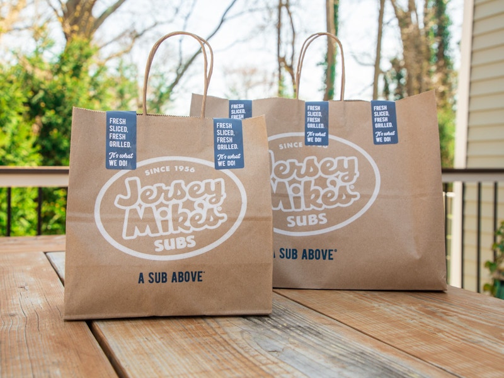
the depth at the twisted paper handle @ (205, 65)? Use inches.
Approximately 35.9 in.
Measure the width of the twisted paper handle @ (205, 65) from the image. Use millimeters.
Probably around 92 mm.
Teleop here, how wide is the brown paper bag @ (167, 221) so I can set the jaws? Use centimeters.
Looks like 27.8 cm.
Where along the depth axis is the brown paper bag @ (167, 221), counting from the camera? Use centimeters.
It's 89.4 cm away.
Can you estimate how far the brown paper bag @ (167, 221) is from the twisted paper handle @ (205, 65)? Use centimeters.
Approximately 20.1 cm.
